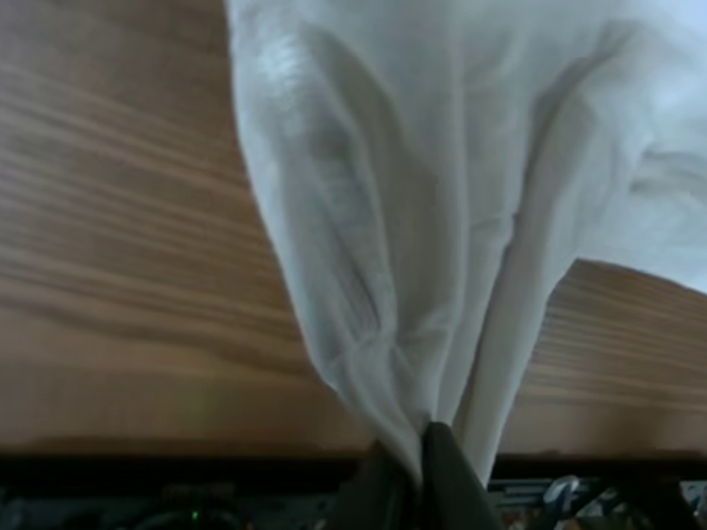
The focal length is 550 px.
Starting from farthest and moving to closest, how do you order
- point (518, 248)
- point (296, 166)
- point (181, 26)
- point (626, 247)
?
point (626, 247) → point (518, 248) → point (296, 166) → point (181, 26)

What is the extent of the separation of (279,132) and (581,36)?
0.433 ft

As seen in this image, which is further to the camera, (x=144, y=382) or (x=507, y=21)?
(x=144, y=382)

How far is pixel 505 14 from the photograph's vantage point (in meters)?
0.20

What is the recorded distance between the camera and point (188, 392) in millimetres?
324

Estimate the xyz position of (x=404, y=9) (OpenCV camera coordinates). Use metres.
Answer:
(0.019, -0.094, 0.198)

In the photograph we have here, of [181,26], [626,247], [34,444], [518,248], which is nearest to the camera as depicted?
[181,26]

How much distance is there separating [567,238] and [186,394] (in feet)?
0.75

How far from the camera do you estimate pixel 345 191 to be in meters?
0.23

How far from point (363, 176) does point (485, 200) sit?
0.195ft

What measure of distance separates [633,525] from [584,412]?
8.32 inches

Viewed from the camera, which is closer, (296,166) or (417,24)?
(417,24)

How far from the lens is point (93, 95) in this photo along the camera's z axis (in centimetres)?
20.1

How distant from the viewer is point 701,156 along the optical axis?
10.72 inches

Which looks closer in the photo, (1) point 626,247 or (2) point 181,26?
(2) point 181,26

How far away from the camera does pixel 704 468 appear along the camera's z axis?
0.62 meters

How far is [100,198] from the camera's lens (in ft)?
0.75

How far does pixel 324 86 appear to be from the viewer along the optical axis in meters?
0.21

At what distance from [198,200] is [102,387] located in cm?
13.4

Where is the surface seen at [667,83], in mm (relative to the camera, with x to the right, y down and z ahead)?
(147, -85, 238)

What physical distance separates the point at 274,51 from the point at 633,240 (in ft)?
0.73

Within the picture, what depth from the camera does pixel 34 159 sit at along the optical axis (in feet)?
0.70

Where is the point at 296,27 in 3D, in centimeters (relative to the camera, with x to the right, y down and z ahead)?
(-2.0, -8.3, 19.3)
